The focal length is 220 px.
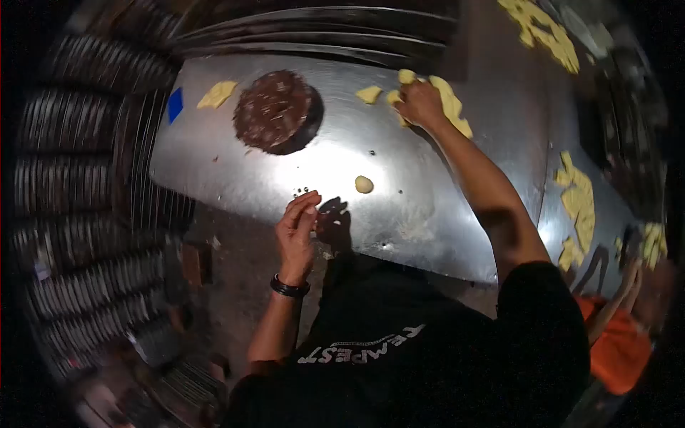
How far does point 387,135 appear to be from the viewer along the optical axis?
1.437 ft

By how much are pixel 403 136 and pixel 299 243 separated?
304 mm

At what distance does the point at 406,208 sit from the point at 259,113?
37.1cm

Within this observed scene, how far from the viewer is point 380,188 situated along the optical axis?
447mm

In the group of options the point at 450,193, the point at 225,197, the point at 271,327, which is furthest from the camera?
the point at 225,197

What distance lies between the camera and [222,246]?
132.1 cm

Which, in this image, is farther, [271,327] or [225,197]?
[225,197]

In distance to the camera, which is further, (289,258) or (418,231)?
(418,231)

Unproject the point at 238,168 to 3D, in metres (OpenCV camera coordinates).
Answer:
(-0.267, -0.101, 0.488)

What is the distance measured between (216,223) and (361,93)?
4.608ft

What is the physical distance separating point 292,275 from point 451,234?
13.43 inches

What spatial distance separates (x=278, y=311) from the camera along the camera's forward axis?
300mm

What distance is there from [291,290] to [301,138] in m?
0.318

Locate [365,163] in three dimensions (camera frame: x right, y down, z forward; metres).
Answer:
(0.039, -0.095, 0.446)

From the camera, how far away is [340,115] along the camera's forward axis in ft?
1.476

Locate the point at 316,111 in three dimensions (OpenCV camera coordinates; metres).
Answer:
(-0.068, -0.218, 0.451)

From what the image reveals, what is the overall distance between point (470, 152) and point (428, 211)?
17.1cm

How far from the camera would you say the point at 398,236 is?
1.474 ft

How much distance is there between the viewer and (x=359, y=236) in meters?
0.463

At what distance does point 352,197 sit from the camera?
45.4 cm

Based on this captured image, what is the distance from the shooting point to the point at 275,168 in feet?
1.560

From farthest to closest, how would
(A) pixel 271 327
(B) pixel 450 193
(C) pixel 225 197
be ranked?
1. (C) pixel 225 197
2. (B) pixel 450 193
3. (A) pixel 271 327
